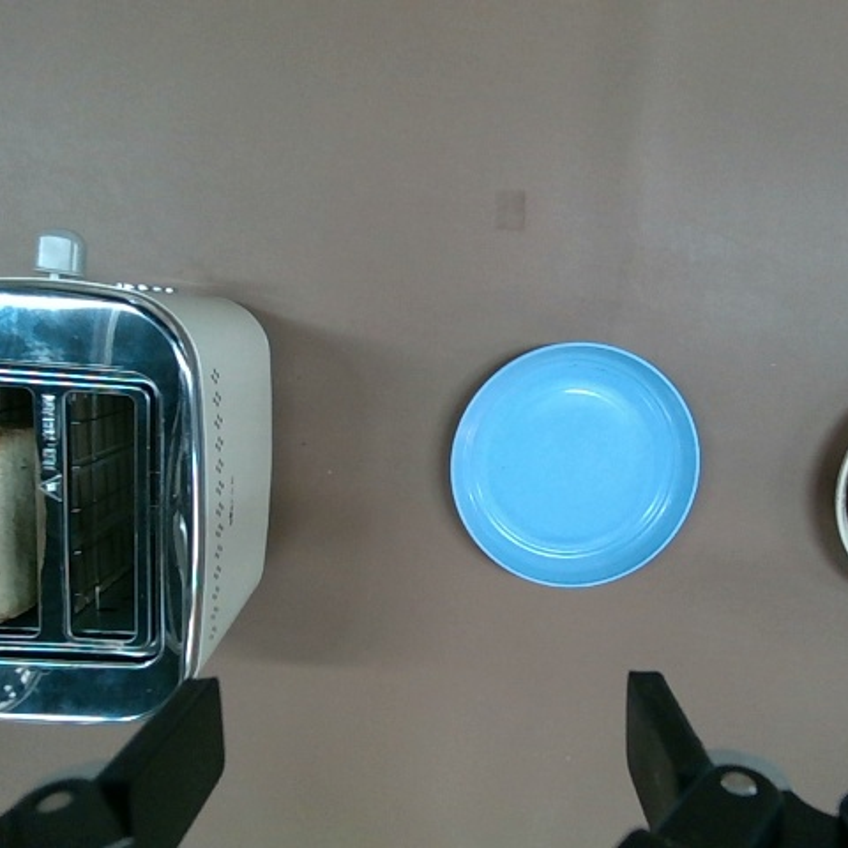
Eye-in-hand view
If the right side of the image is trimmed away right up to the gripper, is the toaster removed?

No

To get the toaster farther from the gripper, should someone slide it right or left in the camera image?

Left

